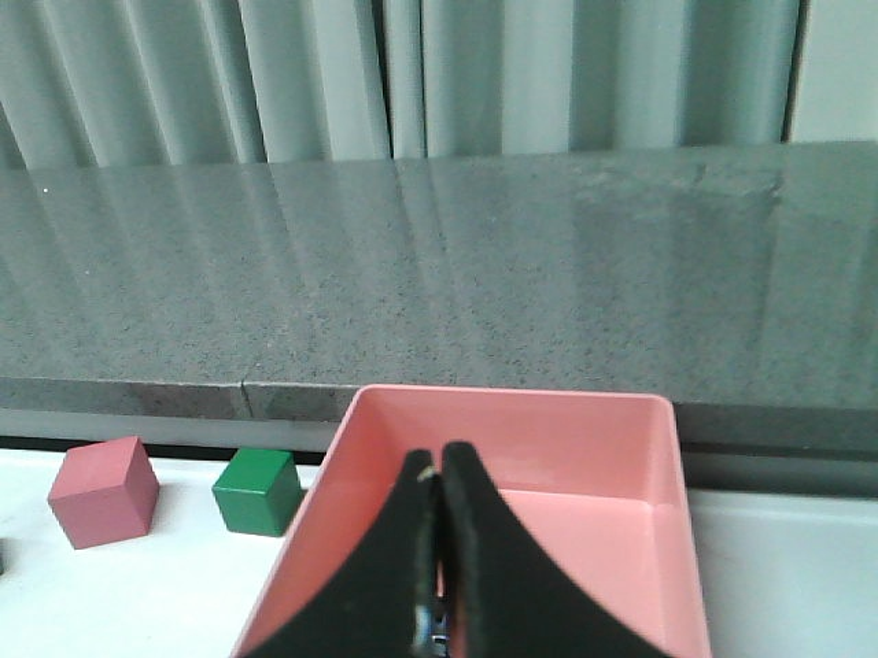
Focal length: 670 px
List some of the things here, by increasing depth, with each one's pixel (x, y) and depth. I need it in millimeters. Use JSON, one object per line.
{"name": "green cube", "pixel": [259, 491], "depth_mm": 525}
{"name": "pink plastic bin", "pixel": [596, 479], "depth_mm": 533}
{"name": "red cube", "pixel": [100, 492], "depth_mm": 536}

